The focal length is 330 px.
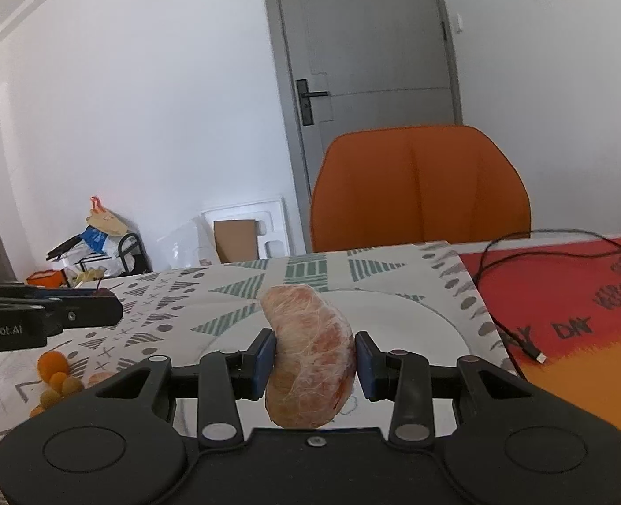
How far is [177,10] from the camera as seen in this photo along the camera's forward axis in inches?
52.00

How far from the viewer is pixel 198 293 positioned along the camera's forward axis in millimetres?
430

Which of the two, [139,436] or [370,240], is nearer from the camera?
[139,436]

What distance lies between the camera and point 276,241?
176.3 cm

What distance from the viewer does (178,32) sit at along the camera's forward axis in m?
1.374

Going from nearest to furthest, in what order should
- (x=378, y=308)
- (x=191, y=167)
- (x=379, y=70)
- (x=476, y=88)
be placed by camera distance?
(x=378, y=308) < (x=476, y=88) < (x=379, y=70) < (x=191, y=167)

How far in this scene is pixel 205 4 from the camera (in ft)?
4.292

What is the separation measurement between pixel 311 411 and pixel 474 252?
39.8 centimetres

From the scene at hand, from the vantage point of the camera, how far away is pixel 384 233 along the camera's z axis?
0.683m

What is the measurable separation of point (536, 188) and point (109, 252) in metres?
2.072

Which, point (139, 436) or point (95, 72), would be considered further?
point (95, 72)

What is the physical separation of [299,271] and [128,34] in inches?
74.58

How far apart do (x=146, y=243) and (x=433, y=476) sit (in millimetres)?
2104

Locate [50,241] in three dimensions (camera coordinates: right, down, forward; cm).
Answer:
(-196.7, -9.9, 192.1)

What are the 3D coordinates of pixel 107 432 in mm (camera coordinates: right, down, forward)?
(-40, 35, 48)

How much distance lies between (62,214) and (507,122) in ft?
8.632

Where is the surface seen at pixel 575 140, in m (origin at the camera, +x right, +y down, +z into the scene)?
(0.711, -0.308, 0.635)

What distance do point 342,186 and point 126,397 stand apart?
2.060 feet

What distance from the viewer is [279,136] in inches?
62.21

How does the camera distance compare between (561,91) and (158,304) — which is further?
(561,91)

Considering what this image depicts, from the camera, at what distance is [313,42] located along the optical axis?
4.513 feet

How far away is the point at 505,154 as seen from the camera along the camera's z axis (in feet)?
3.555

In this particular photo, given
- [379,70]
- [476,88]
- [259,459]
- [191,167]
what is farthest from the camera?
[191,167]
